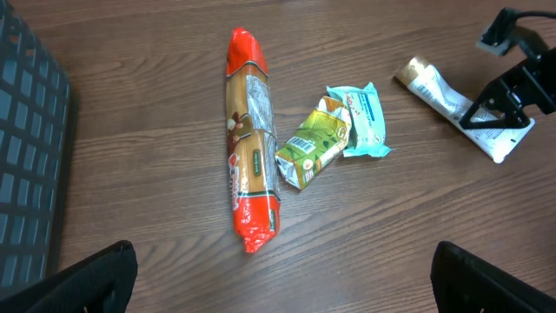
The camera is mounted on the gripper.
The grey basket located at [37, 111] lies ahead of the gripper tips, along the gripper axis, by 0.219 meters.
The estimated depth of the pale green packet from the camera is 0.389 meters.
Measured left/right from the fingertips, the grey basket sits 0.259 meters to the left.
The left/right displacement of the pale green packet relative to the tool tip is 0.123 meters to the right.
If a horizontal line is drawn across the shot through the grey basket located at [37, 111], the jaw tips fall below it.
